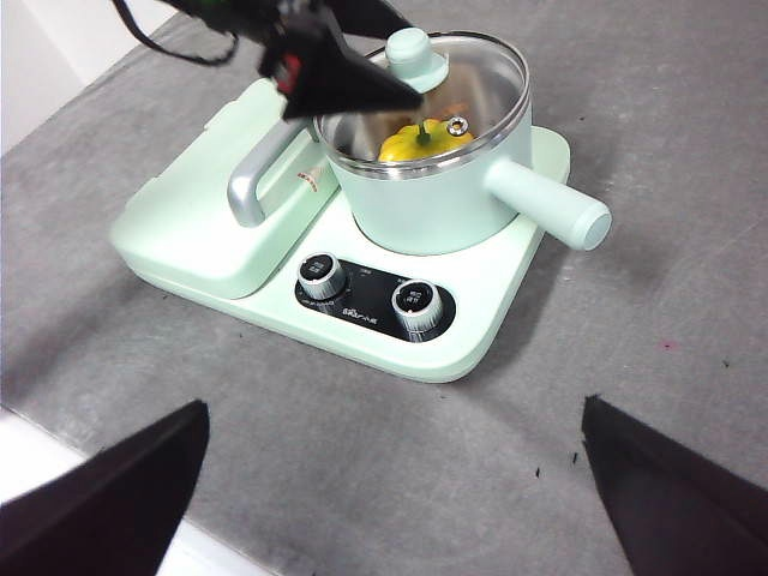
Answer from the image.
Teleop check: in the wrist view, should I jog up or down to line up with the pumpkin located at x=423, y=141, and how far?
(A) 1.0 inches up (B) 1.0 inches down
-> A
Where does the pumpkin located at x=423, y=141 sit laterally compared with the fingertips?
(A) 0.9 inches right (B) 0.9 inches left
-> A
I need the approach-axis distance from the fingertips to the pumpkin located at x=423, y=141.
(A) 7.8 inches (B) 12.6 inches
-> B
